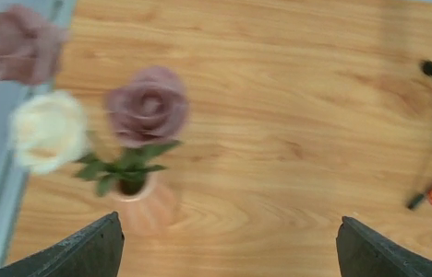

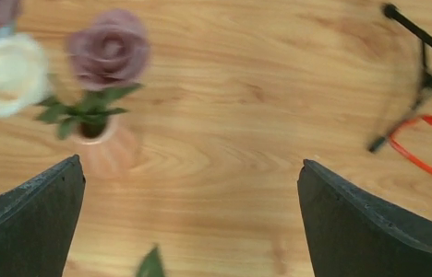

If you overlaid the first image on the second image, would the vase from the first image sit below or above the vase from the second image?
below
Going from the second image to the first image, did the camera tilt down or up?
up
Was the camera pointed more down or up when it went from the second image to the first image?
up
